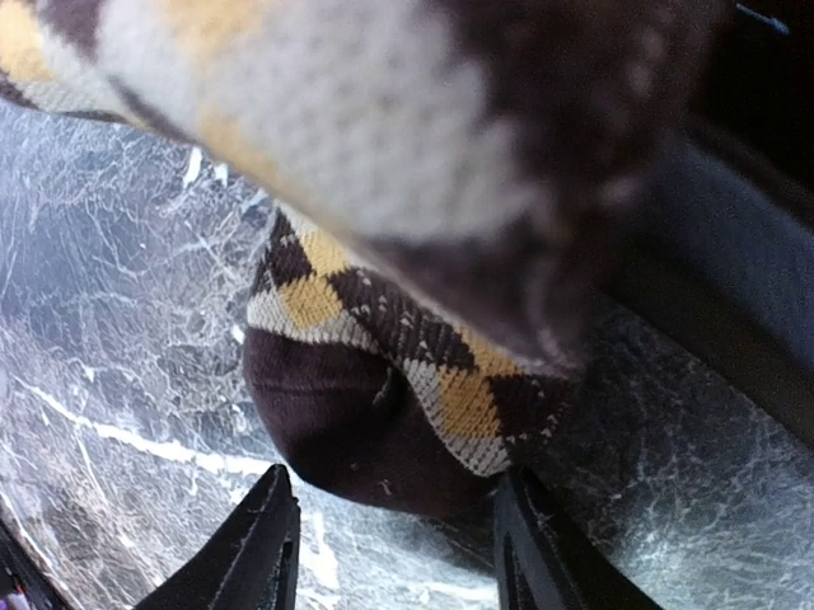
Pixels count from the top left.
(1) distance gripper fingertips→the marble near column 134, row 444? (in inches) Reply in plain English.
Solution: From the fingertips, the distance to the marble near column 134, row 444 comes to 4.5 in.
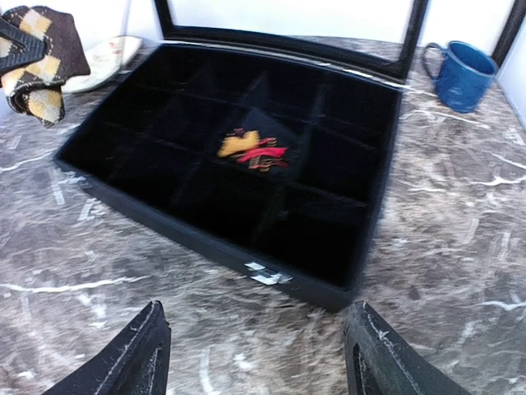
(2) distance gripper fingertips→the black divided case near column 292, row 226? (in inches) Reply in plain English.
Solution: From the fingertips, the distance to the black divided case near column 292, row 226 comes to 7.6 in.
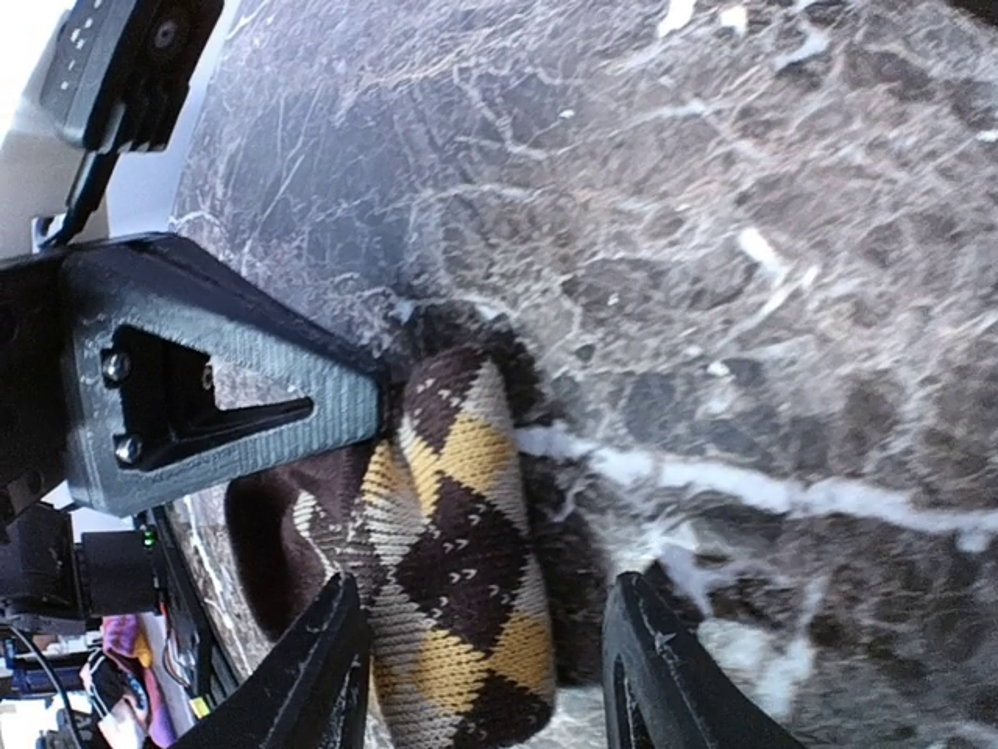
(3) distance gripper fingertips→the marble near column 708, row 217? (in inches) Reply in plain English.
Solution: From the fingertips, the distance to the marble near column 708, row 217 comes to 3.5 in.
